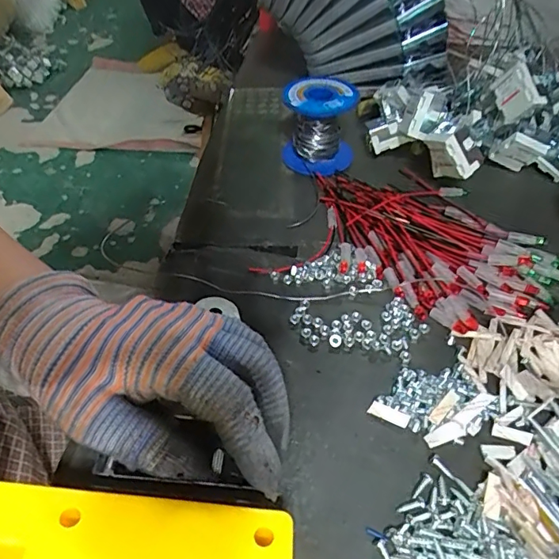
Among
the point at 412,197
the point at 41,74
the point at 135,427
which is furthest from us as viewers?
the point at 41,74

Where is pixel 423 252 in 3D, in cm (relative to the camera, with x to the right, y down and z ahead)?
(10.1, -1.9, 34.6)

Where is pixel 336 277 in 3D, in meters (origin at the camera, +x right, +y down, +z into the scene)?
(0.039, -0.001, 0.341)

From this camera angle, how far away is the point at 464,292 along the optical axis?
32.4 cm

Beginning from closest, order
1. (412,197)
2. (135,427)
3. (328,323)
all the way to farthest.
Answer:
(135,427)
(328,323)
(412,197)

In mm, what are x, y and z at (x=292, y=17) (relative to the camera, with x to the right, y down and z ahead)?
(12, -243, 454)

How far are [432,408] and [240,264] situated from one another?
16.3 centimetres

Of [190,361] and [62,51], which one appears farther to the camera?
[62,51]

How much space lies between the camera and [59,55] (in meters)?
2.18

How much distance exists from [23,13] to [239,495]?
2.71 m

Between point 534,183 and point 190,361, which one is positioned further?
point 534,183

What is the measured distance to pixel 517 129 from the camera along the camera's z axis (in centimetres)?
40.9

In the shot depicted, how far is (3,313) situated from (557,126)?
457mm

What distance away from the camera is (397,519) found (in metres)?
0.24

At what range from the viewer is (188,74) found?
44.48 inches

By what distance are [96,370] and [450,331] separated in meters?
0.21

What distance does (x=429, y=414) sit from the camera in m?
0.27

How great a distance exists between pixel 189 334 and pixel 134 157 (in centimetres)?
170.5

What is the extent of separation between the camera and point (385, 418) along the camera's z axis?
10.72 inches

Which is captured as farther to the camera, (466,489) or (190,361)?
(466,489)

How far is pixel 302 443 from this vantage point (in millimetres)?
262

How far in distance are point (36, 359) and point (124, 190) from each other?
5.104 feet

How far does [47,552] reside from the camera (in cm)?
17.9
